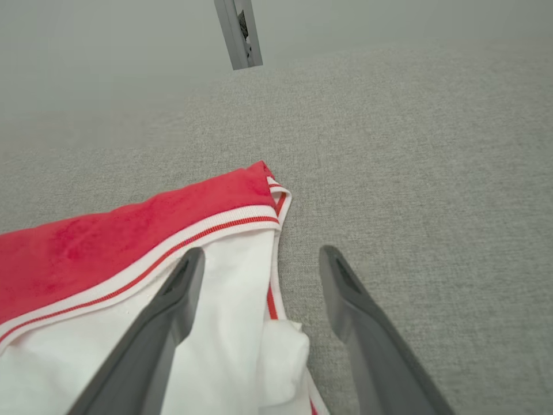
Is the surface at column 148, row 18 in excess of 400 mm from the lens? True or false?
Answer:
true
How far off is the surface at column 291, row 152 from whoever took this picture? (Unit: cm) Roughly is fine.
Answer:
roughly 21 cm
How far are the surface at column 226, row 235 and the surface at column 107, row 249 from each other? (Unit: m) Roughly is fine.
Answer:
roughly 0.07 m
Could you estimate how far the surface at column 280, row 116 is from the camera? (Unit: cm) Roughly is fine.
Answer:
roughly 25 cm
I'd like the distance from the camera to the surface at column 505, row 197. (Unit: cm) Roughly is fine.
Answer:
roughly 16 cm
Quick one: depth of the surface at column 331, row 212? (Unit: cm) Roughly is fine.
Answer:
roughly 17 cm
